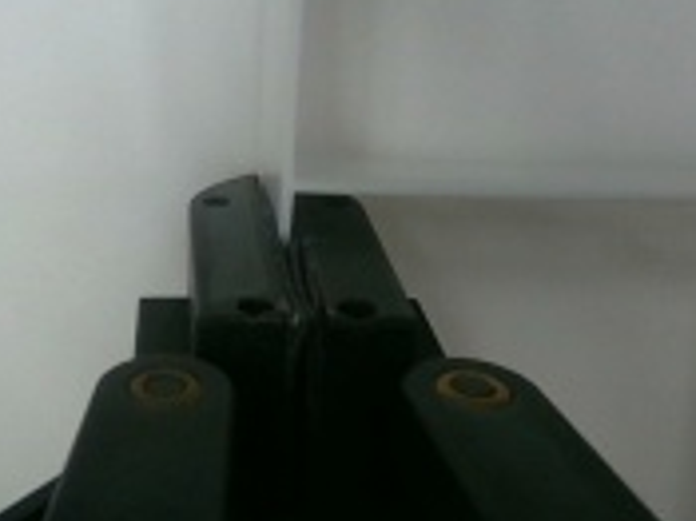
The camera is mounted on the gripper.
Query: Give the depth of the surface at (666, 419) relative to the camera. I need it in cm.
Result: 20.7
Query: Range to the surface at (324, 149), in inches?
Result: 7.1
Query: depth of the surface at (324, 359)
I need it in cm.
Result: 8.5
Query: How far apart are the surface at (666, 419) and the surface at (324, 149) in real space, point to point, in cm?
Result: 9.6
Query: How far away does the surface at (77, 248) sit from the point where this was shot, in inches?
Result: 7.0
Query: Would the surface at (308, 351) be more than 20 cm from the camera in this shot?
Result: No.
